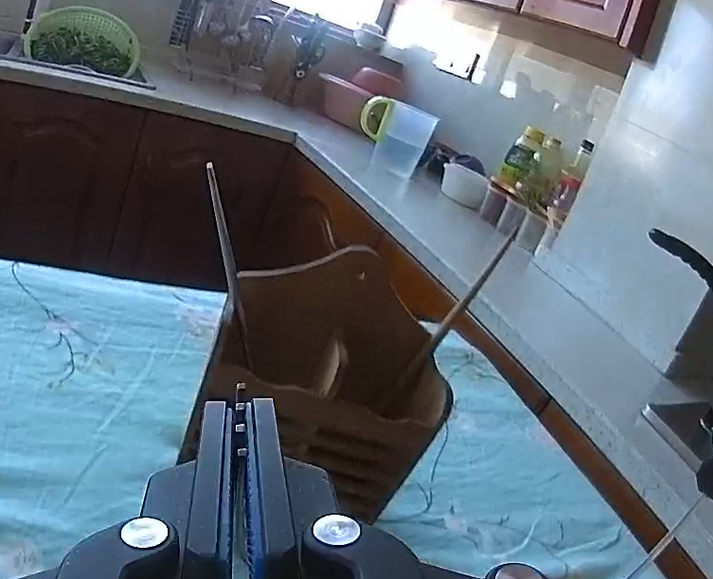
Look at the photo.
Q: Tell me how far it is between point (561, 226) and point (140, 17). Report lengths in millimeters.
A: Around 1295 millimeters
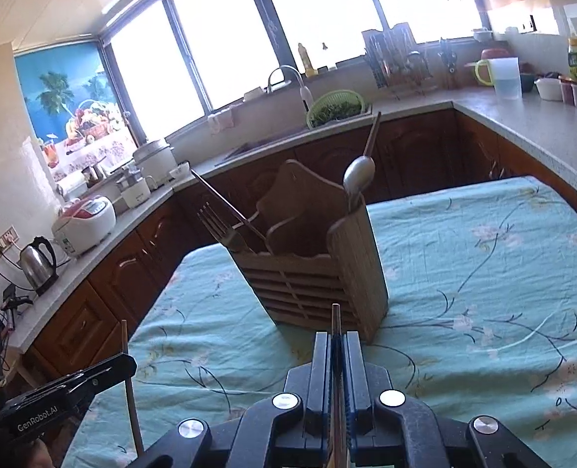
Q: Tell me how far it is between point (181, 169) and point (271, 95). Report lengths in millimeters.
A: Around 685 millimeters
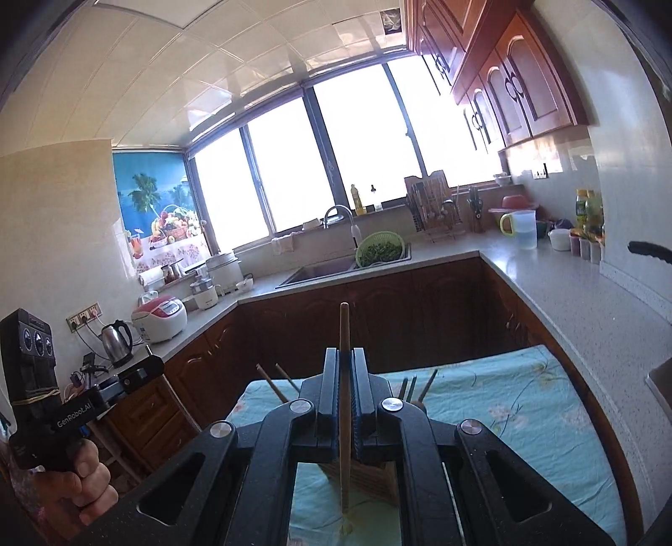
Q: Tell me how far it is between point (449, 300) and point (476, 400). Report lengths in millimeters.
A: Around 878 millimeters
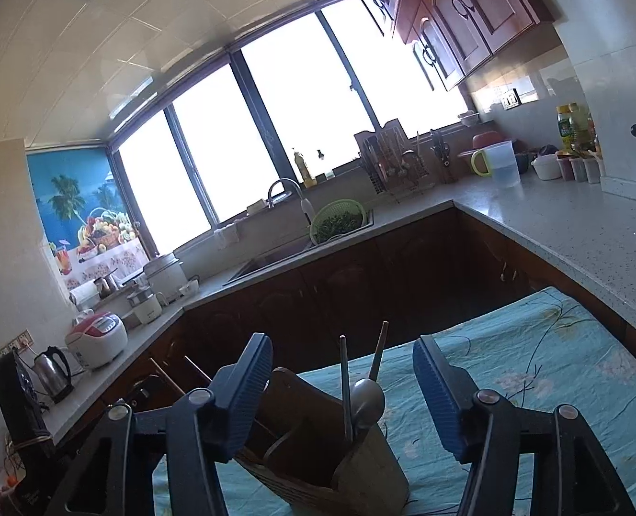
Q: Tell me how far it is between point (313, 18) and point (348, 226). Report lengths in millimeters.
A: Around 1507 millimeters
